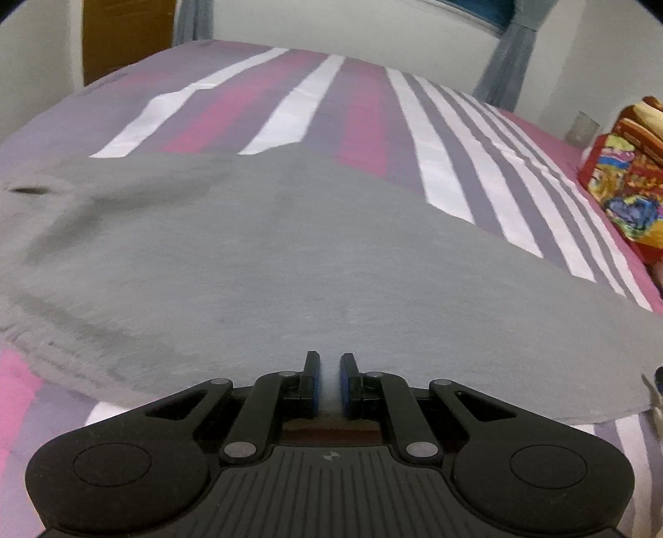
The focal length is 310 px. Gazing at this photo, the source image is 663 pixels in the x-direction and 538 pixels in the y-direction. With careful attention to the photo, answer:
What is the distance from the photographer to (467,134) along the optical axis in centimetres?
52.6

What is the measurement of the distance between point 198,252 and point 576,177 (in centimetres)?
96.0

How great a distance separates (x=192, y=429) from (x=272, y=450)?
2.0 centimetres

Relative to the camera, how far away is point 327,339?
0.17m

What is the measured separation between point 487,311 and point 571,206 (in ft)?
1.45

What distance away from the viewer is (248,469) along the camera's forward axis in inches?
2.09

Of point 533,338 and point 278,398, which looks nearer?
point 278,398

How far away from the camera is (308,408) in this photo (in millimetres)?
94

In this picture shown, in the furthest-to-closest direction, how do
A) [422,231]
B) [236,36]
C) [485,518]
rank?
[236,36], [422,231], [485,518]

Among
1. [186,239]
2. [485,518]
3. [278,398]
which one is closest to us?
[485,518]

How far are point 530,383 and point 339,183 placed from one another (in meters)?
0.24

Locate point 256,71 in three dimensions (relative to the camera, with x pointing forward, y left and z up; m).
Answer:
(0.549, 0.164, 0.479)

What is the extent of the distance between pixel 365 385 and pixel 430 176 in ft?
1.03

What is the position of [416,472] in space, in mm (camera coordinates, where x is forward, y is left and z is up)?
(53, -17, -38)

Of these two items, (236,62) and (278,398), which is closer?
(278,398)

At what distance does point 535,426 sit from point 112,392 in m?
0.18

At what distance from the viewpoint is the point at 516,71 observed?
1.28 meters

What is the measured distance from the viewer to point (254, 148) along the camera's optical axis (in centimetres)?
30.8

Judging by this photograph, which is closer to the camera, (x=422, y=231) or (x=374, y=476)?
(x=374, y=476)

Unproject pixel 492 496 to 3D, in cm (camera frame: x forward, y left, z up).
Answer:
(4.2, -3.0, -3.9)

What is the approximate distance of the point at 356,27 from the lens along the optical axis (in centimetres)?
130.4

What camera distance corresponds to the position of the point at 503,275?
25.1 cm

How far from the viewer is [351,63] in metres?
0.83
